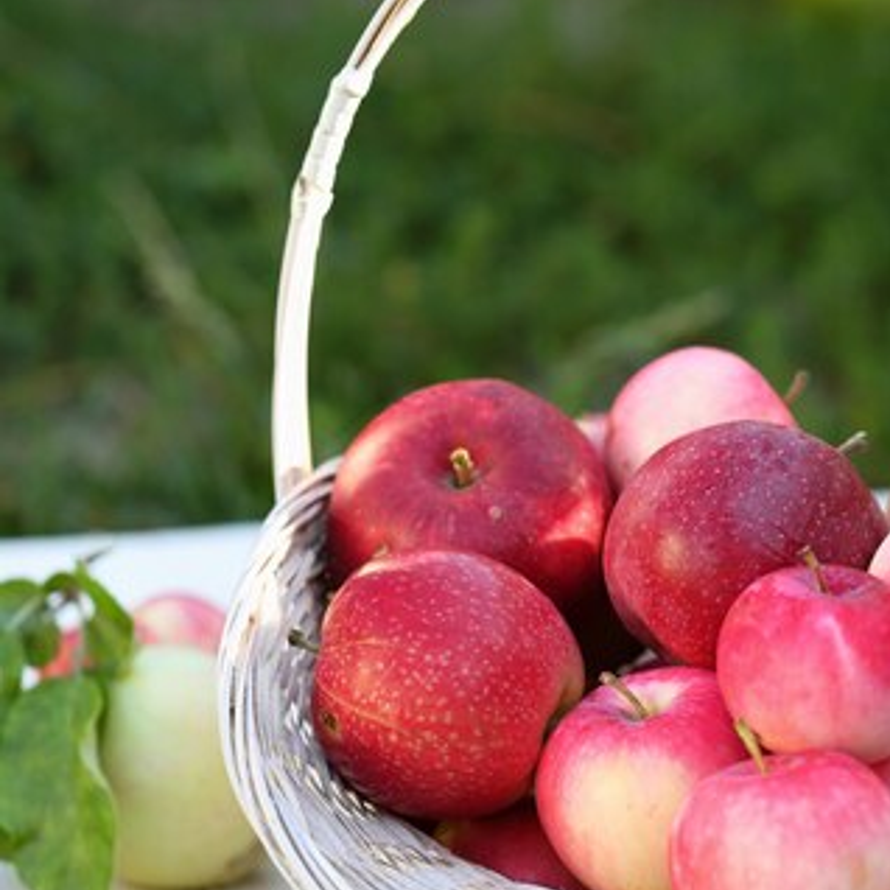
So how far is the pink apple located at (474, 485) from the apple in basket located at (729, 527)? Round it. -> 9 cm.
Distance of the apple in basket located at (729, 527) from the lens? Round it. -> 89 cm.
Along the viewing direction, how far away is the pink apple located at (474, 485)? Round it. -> 95 cm.
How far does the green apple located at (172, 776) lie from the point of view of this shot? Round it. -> 96 cm.
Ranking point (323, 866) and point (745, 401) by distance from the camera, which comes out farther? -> Point (745, 401).
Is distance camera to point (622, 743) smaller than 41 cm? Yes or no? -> No.
